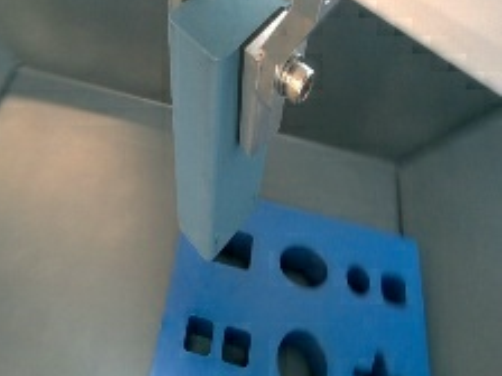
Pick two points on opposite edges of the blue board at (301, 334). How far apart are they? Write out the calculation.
Actual size ≈ 23.2 cm
Edges: (160, 334), (424, 334)
Size in pixels = 424 - 160 = 264 px
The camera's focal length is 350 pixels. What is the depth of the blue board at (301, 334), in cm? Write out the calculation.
Distance = focal length · actual size / size in pixels = 350 · 23.2 / 264 = 30.8 cm
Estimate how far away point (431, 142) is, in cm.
40.6
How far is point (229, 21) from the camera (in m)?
0.117
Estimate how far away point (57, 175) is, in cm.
41.6
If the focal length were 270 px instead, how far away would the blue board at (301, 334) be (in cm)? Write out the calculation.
Distance = focal length · actual size / size in pixels = 270 · 23.2 / 264 = 23.7 cm
